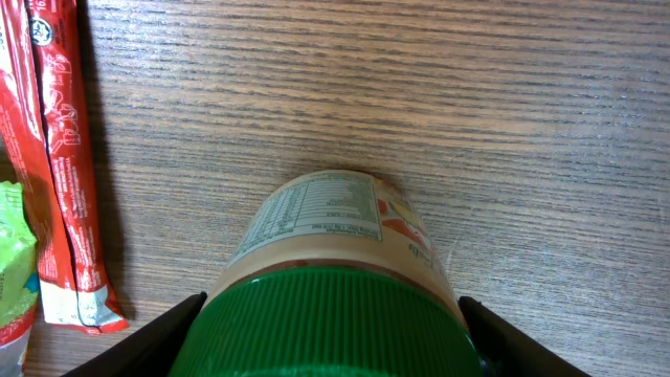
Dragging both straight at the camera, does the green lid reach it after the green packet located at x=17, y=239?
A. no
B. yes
A.
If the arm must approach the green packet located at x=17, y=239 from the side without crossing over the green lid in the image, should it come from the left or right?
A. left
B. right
A.
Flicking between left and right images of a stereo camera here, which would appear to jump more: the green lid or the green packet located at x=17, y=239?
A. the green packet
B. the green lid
B.
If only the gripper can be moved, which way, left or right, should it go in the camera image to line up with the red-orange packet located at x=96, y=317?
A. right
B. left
B.
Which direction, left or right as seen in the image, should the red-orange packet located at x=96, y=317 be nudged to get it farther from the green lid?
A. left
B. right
A.
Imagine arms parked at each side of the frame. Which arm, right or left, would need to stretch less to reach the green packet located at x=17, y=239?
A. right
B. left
B.
